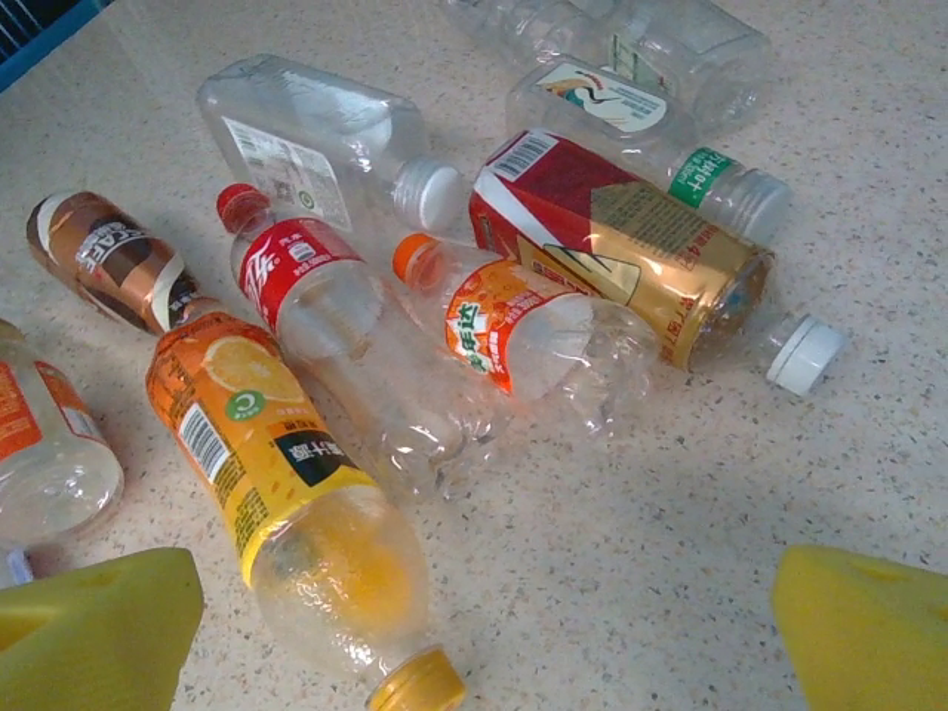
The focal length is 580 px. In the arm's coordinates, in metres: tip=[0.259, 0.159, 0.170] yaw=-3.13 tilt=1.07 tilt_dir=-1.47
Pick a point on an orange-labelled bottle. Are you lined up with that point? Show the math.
Orange-labelled bottle: at (282, 474)
Going straight down, the gripper lands at: (553, 683)
Offset right in the image ≈ -0.094 m
Offset up in the image ≈ 0.067 m
Image right, in the arm's axes = (cos(yaw), sin(yaw)) = (cos(-3.13), sin(-3.13)) = (-1.000, -0.012)
Image up, in the arm's axes = (-sin(yaw), cos(yaw)) = (0.012, -1.000)
Move = offset right × image right + offset up × image up = -0.094 × (-1.000, -0.012) + 0.067 × (0.012, -1.000) = (0.095, -0.066) m
Target = tip + move = (0.259, 0.159) + (0.095, -0.066) = (0.354, 0.093) m
Distance to move = √(0.095² + (-0.066)²) = 0.116 m
Lined up (within 0.02 m)? 0.116 ≥ 0.02, so no
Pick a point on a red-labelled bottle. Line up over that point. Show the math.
Red-labelled bottle: at (341, 341)
Going straight down, the gripper lands at: (553, 683)
Offset right in the image ≈ -0.082 m
Offset up in the image ≈ 0.136 m
Image right, in the arm's axes = (cos(yaw), sin(yaw)) = (cos(-3.13), sin(-3.13)) = (-1.000, -0.012)
Image up, in the arm's axes = (-sin(yaw), cos(yaw)) = (0.012, -1.000)
Move = offset right × image right + offset up × image up = -0.082 × (-1.000, -0.012) + 0.136 × (0.012, -1.000) = (0.084, -0.135) m
Target = tip + move = (0.259, 0.159) + (0.084, -0.135) = (0.343, 0.024) m
Distance to move = √(0.084² + (-0.135)²) = 0.159 m
Lined up before moving (within 0.02 m)? 0.159 ≥ 0.02, so no
